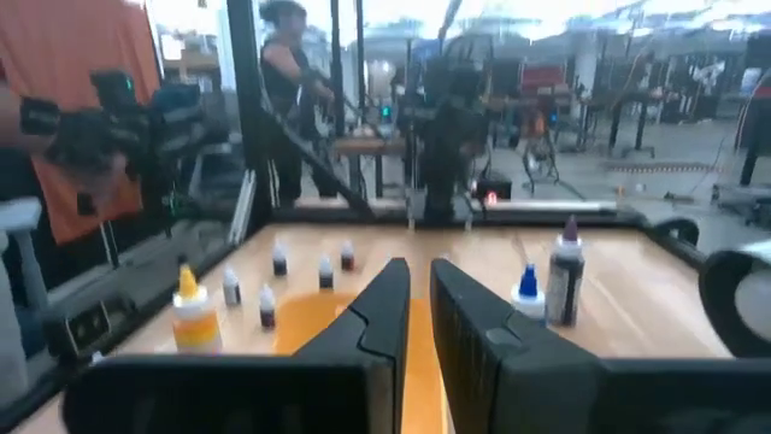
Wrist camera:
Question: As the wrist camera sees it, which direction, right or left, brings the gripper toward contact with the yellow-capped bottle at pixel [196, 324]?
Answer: left

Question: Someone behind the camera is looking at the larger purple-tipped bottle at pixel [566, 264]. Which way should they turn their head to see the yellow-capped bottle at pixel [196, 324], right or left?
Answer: left

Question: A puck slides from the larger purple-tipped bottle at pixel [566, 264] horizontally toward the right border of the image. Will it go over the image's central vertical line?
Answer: no

